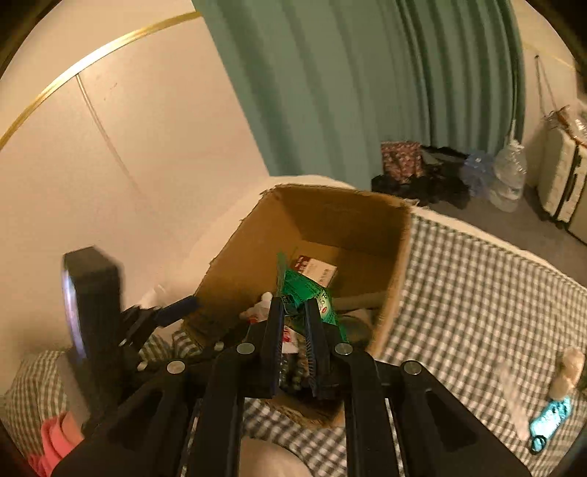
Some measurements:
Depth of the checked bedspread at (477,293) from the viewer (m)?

0.271 m

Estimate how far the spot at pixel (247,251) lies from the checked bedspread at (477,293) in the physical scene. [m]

0.382 m

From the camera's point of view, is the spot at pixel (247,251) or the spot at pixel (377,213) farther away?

the spot at pixel (247,251)

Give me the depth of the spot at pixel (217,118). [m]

0.465 m

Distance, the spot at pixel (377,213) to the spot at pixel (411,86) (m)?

1.691 m

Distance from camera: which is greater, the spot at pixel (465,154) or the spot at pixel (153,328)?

the spot at pixel (465,154)

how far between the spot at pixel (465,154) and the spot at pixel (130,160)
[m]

2.165 m

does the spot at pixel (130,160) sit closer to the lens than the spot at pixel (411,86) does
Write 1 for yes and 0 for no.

1

